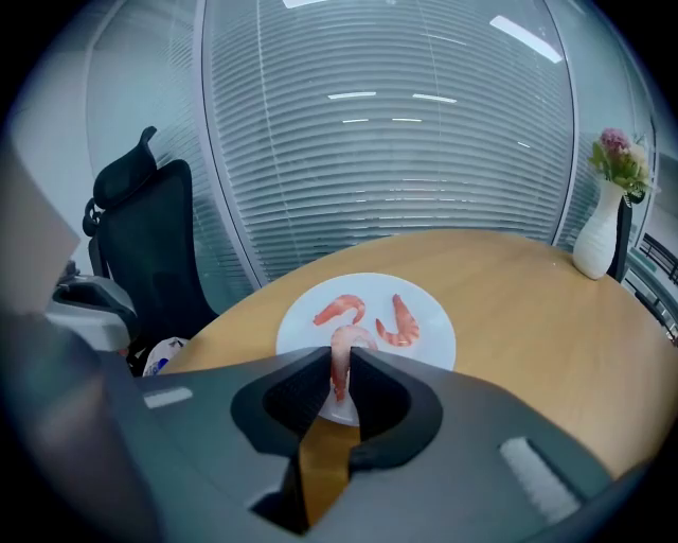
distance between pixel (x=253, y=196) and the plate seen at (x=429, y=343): 47.1 centimetres
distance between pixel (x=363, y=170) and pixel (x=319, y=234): 19.5 centimetres
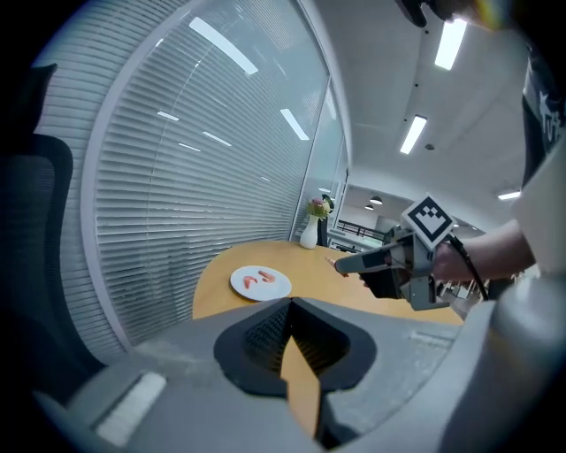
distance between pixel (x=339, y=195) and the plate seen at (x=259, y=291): 298.8 centimetres
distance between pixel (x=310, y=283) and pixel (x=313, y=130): 110.6 centimetres
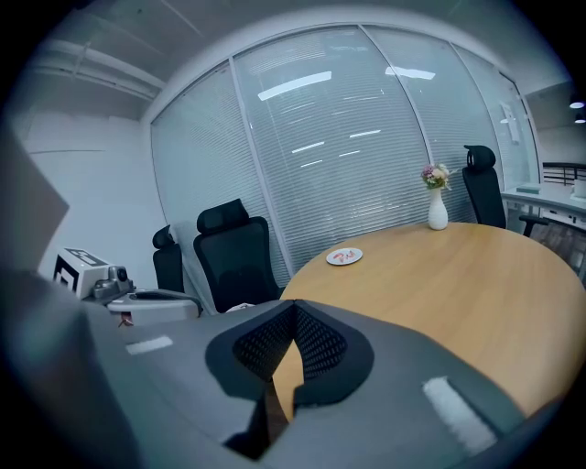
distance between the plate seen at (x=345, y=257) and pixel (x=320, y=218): 35.4 centimetres
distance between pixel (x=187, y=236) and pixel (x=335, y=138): 137.6 centimetres
